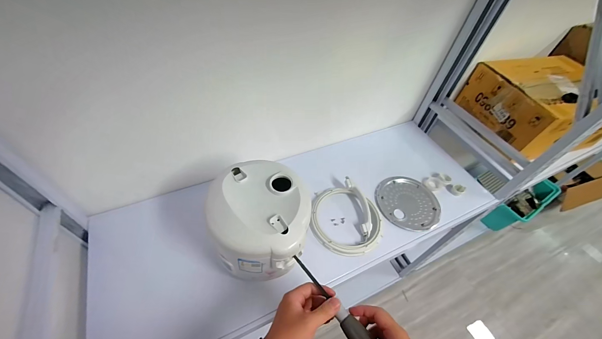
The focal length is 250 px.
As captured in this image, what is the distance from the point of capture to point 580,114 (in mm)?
607

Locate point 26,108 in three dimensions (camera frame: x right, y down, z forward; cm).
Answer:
(-50.6, -11.1, 46.9)

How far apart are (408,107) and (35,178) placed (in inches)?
42.03

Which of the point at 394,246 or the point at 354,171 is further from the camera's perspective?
the point at 354,171

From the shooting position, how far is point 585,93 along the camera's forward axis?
59.2 centimetres

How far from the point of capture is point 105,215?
0.648 meters

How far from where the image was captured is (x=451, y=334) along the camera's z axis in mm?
1456

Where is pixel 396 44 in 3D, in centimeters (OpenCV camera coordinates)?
(29.4, -38.3, 78.0)

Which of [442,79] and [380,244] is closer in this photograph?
[380,244]

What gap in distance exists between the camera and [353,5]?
2.441 ft

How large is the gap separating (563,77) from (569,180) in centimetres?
163.8

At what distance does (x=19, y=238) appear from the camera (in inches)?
19.82

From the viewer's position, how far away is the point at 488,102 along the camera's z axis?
3.123 ft

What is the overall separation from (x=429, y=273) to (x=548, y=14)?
4.795ft

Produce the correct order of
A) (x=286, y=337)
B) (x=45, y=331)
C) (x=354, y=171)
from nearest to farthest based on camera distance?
(x=286, y=337), (x=45, y=331), (x=354, y=171)

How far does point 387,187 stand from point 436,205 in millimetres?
153

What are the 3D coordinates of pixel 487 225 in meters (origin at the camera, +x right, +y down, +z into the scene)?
(1.259, 0.379, 1.718)

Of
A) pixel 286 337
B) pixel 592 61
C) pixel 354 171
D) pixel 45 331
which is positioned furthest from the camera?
pixel 354 171

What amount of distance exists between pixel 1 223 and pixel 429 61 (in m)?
1.136

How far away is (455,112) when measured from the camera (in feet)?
3.250

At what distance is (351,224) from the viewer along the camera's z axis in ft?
2.311

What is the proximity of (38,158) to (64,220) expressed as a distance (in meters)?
0.186

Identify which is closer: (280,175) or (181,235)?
(280,175)
